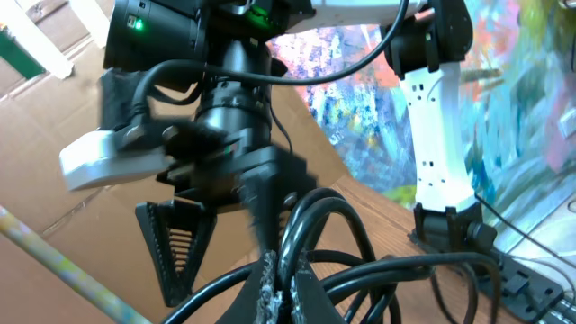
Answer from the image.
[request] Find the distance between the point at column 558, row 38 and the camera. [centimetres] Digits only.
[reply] 110.8
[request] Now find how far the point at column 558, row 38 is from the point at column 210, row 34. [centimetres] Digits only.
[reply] 144.6
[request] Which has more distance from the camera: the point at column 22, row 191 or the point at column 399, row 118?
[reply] point at column 399, row 118
